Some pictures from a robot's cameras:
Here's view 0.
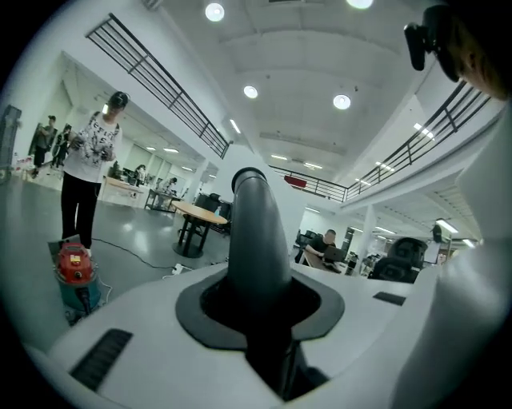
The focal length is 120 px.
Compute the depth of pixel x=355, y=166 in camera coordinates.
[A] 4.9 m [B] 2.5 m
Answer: A
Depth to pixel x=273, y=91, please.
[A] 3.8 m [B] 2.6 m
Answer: A
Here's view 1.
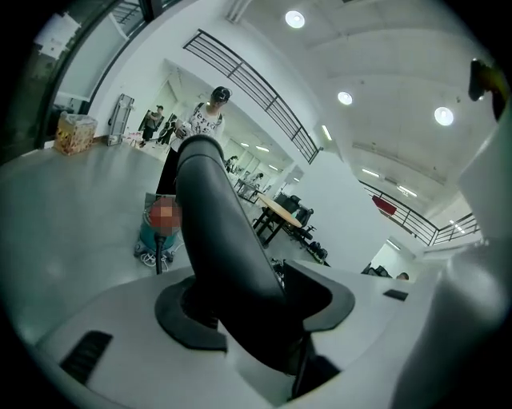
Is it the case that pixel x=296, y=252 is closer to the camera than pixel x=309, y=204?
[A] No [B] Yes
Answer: B
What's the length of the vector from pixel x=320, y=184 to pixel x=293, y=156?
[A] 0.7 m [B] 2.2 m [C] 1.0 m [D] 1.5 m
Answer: D
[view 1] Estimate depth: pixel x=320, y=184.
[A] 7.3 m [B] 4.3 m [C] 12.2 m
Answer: B
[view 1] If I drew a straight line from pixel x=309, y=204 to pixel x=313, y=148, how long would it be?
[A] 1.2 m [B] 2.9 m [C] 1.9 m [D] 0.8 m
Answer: B
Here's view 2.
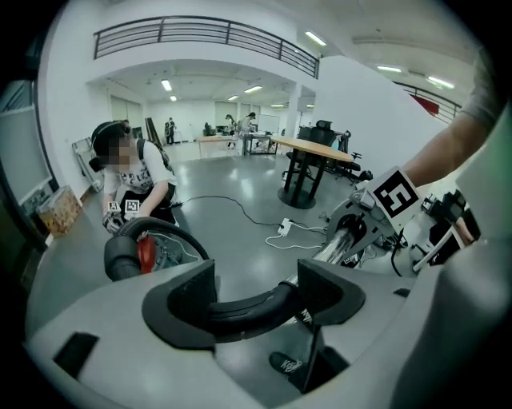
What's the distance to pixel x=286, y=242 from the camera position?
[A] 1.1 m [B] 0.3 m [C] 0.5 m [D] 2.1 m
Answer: A
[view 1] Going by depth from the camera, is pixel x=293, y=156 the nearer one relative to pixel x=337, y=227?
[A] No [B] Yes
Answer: A
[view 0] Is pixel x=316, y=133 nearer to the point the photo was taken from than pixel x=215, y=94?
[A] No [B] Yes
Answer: A
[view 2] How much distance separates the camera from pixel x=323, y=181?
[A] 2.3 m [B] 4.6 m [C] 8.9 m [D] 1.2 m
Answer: A
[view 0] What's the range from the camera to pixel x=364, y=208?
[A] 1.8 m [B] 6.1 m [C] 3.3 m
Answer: C
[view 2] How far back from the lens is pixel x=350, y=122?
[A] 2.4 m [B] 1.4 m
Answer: A
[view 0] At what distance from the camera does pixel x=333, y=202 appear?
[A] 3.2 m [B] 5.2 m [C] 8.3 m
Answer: B
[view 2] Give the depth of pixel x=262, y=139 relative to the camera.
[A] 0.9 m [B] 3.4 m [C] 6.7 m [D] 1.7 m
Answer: B
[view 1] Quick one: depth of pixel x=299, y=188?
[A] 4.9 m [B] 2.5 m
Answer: A
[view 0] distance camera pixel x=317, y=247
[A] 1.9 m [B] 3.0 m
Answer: A
